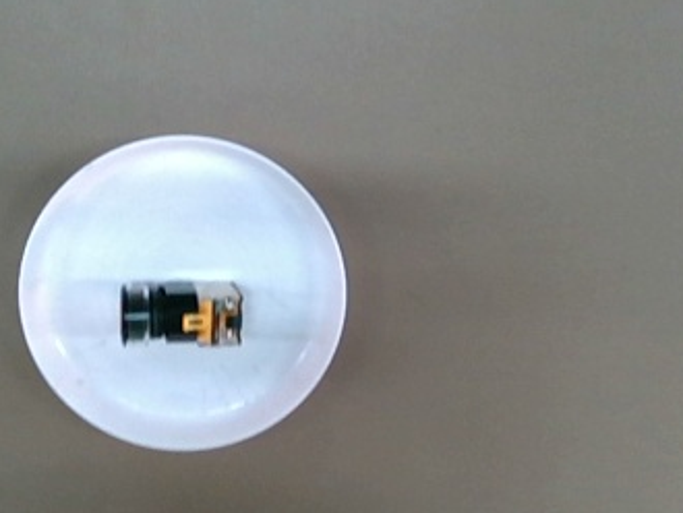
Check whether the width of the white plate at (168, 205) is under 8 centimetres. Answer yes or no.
No.
